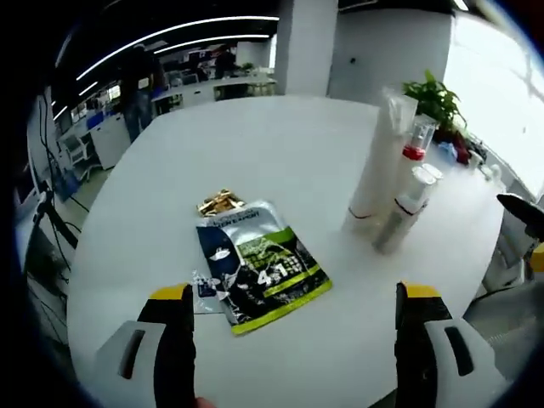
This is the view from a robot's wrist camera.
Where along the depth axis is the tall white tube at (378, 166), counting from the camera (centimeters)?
16.4 centimeters
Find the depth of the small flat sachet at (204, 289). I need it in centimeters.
16.8 centimeters
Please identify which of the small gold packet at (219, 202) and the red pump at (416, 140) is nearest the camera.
the red pump
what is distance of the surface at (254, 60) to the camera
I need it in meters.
3.570 meters
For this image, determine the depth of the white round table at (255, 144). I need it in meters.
0.409 meters
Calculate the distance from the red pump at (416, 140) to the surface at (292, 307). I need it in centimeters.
23.1 centimeters
